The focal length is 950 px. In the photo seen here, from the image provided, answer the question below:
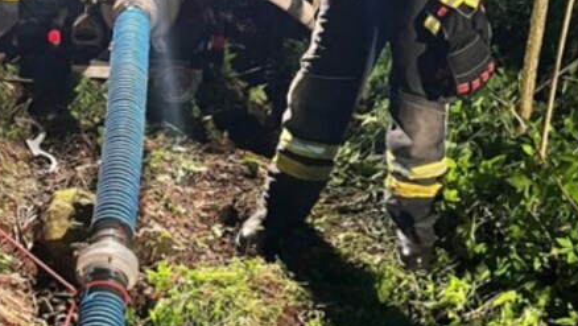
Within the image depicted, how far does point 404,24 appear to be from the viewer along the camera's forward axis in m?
3.51

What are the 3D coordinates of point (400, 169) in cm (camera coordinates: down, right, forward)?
(2, 43, 375)

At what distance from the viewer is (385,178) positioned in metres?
4.17

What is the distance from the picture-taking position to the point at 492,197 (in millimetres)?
3816

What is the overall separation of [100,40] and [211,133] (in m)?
0.76

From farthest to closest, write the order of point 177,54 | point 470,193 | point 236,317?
point 177,54 → point 470,193 → point 236,317

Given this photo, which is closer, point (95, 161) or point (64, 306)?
point (64, 306)

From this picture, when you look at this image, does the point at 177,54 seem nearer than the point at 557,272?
No

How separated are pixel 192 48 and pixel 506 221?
6.65 feet

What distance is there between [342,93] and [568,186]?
0.93 meters

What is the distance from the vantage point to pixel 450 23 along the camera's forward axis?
11.3 feet

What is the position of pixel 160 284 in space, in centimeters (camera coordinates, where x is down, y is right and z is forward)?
(43, -46, 339)

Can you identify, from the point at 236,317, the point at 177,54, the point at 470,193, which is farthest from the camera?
the point at 177,54

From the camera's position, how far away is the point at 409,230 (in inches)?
150

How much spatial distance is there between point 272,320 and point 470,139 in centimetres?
147

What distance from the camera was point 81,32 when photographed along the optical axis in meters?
4.74

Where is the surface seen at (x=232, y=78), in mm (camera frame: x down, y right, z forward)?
(-463, -307, 5177)

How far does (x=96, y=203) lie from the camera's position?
3.20 metres

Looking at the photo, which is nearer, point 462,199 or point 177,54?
point 462,199

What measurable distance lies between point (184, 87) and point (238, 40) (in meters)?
0.74

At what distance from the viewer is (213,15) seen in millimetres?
5343

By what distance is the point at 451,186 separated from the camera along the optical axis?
3895mm

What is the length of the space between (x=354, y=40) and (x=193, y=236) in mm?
1049
